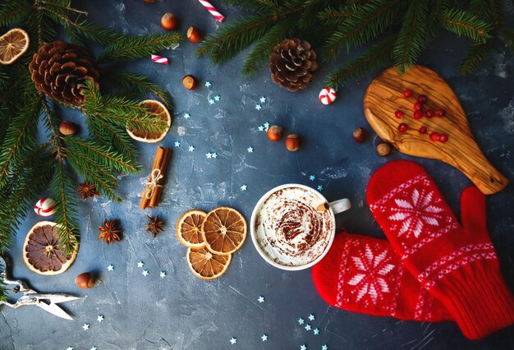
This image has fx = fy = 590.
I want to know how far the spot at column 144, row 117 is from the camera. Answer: Roughly 64.5 centimeters.
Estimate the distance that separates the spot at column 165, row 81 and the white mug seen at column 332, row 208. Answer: Roughly 26.0 centimeters.
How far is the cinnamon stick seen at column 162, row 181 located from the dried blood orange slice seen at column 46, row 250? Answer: Roughly 17.0 centimeters.
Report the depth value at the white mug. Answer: Roughly 67.4 centimeters.
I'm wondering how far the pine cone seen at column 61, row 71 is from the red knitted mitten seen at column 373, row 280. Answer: Roughly 43.7 centimeters.
